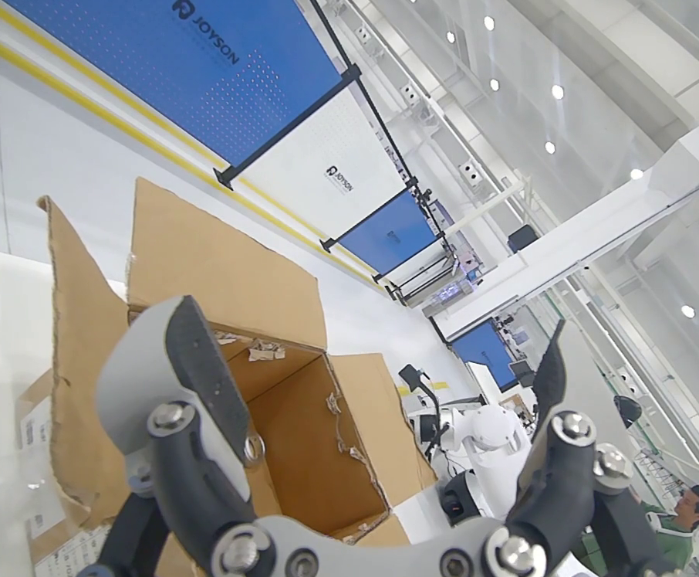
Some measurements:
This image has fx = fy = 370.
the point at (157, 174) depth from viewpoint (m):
2.0
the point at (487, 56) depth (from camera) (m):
6.8
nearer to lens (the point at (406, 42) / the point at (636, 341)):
point at (636, 341)
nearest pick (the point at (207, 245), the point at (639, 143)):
point at (207, 245)
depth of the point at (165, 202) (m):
0.4
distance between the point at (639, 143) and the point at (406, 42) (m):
4.8
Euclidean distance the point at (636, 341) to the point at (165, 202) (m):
8.2
